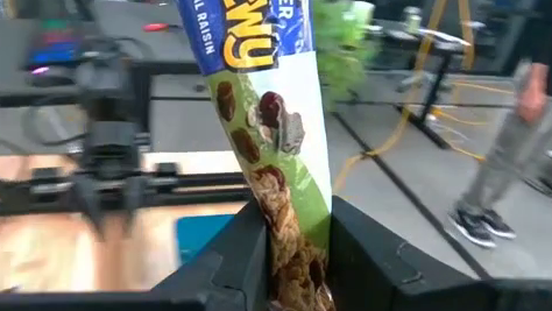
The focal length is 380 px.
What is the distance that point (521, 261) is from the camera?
2.16m

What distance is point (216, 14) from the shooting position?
0.08 m

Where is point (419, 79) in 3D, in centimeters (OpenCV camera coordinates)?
(161.1, -85.3, 428.5)

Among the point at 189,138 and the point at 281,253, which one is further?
the point at 189,138

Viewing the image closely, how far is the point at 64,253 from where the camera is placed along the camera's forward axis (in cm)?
58.0

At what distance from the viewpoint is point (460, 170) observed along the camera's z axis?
287.1 cm

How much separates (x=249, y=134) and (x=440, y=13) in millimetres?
4391

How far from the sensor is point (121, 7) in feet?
4.40

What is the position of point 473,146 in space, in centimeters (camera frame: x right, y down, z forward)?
(166.0, -8.0, 324.5)

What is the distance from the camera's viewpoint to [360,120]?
3311 mm

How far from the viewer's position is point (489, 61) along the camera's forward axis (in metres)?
4.50

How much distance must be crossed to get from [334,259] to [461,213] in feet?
8.16

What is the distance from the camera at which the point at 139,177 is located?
19.35 inches

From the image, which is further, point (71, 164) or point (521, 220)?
point (521, 220)

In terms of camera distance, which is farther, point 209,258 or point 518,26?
point 518,26

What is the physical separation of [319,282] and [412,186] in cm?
261.9

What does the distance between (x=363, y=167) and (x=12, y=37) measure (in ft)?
7.07
